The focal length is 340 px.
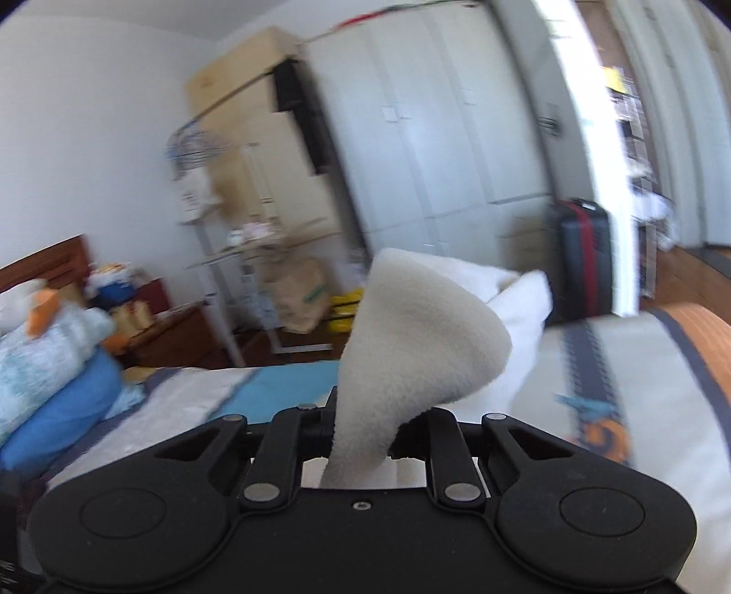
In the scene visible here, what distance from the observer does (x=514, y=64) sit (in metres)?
1.303

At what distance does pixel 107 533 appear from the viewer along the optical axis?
1.46 inches

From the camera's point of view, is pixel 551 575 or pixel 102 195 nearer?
pixel 551 575

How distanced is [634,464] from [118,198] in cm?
207.9

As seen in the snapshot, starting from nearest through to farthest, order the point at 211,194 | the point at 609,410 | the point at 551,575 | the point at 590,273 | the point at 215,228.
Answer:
the point at 551,575
the point at 609,410
the point at 590,273
the point at 211,194
the point at 215,228

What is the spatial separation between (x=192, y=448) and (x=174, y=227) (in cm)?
206.5

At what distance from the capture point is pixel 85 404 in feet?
2.183

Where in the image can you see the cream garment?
(411, 338)

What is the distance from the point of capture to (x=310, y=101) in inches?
53.65

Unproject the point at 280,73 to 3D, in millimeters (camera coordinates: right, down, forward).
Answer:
(-370, -1145, 1266)

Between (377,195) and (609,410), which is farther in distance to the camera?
(377,195)

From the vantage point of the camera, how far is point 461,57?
134.3 cm

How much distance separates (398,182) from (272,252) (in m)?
0.885

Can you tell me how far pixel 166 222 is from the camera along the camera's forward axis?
1.708 m

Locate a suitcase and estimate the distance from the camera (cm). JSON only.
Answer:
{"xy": [585, 256], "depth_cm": 90.3}

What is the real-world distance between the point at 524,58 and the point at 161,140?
6.973 feet

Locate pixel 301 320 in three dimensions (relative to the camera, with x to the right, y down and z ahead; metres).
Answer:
(-0.292, 0.011, 1.705)

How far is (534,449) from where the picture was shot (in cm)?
7.6

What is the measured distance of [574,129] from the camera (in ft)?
3.304
